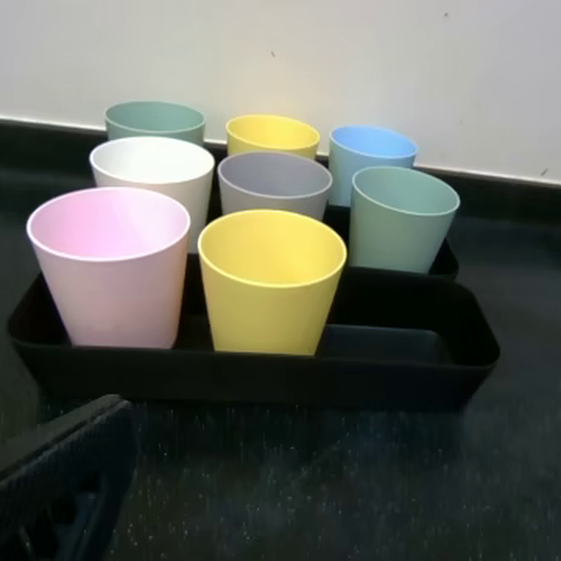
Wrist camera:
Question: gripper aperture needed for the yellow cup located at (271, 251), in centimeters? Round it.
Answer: Approximately 7 centimetres.

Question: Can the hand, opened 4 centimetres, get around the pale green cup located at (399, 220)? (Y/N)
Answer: N

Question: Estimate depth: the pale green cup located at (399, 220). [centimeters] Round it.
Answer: Roughly 32 centimetres from the viewpoint.

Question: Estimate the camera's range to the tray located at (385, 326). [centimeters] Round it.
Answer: Approximately 35 centimetres.

